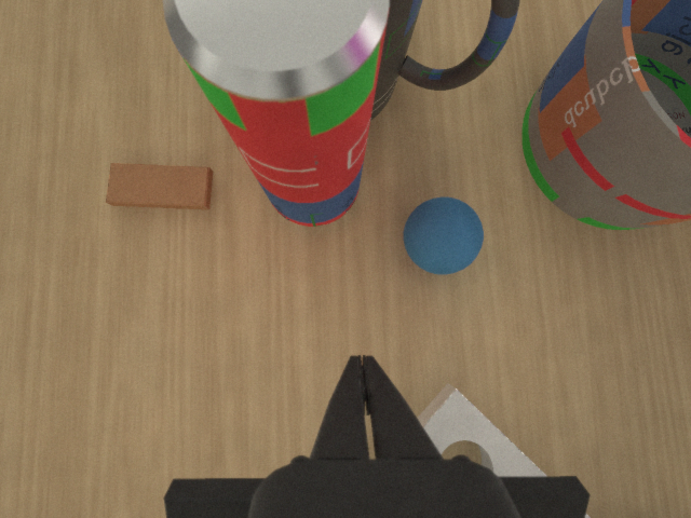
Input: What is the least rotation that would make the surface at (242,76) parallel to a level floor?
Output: about 45°
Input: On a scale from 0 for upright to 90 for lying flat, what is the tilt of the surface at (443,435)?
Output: about 90°
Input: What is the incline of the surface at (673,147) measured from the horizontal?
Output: about 90°
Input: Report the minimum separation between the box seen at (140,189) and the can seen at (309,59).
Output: about 3 cm
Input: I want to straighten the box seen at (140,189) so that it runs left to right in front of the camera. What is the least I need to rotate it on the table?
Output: about 2°
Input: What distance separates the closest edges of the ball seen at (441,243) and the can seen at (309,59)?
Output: about 3 cm
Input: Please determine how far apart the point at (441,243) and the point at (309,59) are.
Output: about 11 cm
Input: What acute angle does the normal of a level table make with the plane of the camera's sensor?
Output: about 82°
